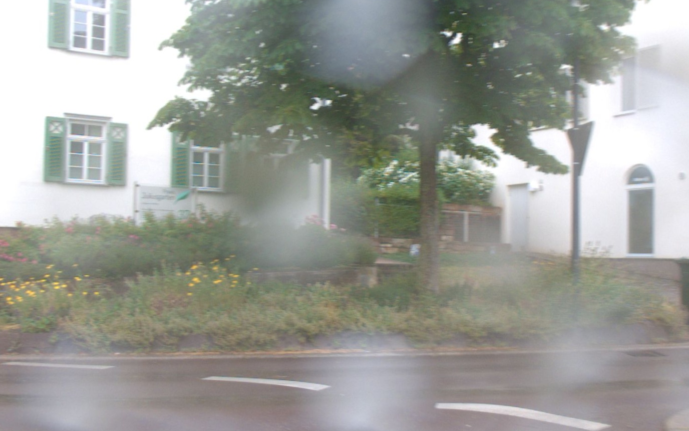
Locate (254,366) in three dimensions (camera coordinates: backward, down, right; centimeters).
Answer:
(-1012, 179, -113)

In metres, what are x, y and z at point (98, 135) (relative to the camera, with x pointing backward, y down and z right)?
(-17.83, -1.66, -5.37)

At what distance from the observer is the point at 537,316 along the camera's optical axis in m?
11.4

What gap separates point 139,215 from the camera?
17.8 meters

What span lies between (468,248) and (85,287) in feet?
40.8

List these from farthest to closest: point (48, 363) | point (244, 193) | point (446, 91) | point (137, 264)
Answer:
1. point (244, 193)
2. point (137, 264)
3. point (446, 91)
4. point (48, 363)

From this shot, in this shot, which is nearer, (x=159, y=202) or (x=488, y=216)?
(x=159, y=202)

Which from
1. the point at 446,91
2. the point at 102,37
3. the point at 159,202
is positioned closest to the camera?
the point at 446,91

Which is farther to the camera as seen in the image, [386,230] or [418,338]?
[386,230]

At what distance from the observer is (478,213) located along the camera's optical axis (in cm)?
2608

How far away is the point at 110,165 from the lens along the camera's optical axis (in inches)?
690

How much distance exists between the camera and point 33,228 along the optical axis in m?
15.1

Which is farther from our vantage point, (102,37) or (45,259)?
(102,37)

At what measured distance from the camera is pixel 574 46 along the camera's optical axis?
11.0 metres

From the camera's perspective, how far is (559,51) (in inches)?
417

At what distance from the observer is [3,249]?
14.9m

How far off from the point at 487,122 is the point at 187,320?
17.1ft

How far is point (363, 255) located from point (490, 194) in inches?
424

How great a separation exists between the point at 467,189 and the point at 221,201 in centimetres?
1018

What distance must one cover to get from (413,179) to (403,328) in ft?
47.0

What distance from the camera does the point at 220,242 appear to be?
51.1ft

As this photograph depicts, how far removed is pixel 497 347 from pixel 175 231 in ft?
23.6

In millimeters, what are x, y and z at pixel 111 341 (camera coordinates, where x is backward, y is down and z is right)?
(-10864, 1600, -3113)
